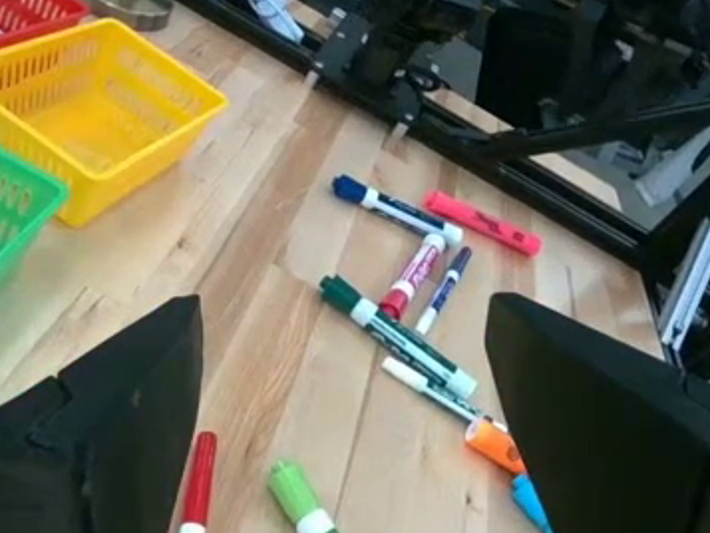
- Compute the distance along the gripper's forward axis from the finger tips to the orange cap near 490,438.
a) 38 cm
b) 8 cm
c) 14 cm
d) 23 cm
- d
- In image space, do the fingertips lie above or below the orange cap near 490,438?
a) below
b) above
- b
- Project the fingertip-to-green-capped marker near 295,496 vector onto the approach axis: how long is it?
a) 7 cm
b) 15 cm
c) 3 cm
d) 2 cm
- b
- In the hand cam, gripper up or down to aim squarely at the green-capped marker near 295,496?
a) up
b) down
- b
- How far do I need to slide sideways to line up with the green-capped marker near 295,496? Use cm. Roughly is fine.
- 1 cm to the left
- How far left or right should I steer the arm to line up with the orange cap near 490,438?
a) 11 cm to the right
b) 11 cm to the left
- a
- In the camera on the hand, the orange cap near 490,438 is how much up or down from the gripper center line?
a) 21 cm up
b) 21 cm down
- b
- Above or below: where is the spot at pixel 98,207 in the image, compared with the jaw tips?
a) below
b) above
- b
